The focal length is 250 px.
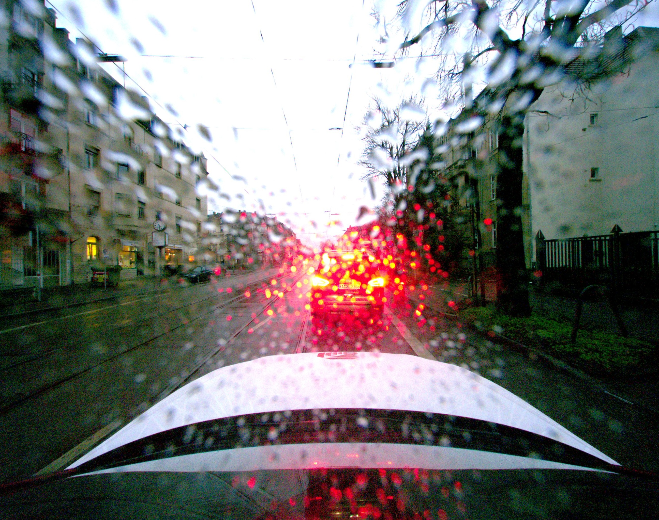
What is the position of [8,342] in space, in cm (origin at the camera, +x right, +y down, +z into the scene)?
(-1833, 470, 1389)

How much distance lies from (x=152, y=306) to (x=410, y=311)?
29.9ft

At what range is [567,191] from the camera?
691 inches

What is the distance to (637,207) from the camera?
15.9m

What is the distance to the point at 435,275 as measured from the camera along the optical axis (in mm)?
19987

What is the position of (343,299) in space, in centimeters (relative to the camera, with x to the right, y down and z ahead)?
(21, 92, 558)

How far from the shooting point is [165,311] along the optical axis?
7.92 metres

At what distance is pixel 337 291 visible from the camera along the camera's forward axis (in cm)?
561

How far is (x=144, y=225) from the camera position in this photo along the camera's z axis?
2304cm

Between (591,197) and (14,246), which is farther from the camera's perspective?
(591,197)

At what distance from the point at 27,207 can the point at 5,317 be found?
11650mm

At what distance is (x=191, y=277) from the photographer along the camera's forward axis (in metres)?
21.1

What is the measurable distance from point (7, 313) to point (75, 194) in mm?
13503

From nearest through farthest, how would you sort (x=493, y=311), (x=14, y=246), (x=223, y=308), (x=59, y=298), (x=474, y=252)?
(x=493, y=311), (x=474, y=252), (x=223, y=308), (x=59, y=298), (x=14, y=246)

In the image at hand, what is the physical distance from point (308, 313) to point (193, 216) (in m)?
35.1

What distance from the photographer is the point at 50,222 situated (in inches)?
630

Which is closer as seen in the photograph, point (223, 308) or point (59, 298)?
point (223, 308)

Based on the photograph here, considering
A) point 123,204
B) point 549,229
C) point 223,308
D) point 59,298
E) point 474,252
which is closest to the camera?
point 474,252

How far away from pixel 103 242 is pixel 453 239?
26759 mm

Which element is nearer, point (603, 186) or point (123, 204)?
point (603, 186)

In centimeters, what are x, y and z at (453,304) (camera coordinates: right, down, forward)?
(395, 149, 818)

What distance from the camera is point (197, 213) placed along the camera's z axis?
3558 cm

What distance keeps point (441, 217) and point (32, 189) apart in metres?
29.9
